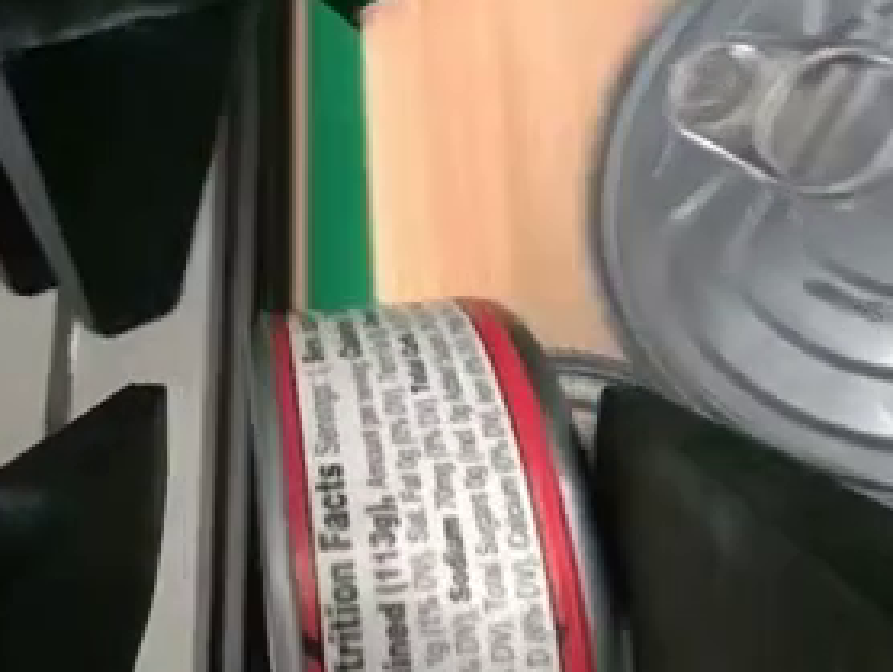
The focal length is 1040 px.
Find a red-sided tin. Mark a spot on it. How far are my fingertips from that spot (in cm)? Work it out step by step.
Where the fingertips would meet: at (393, 422), depth ≈ 11.0 cm
Red-sided tin: at (441, 628), depth ≈ 9.5 cm
Forward = object depth - fingertip depth = 9.5 - 11.0 = -1.5 cm
Right of the fingertips ≈ 0.3 cm
Down from the fingertips ≈ 1.6 cm
Total distance = √(forward² + right² + down²) = √((-1.5)² + 0.3² + 1.6²) = 2.2 cm
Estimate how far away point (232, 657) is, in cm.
27.0
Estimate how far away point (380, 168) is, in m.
0.263
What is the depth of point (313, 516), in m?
0.100
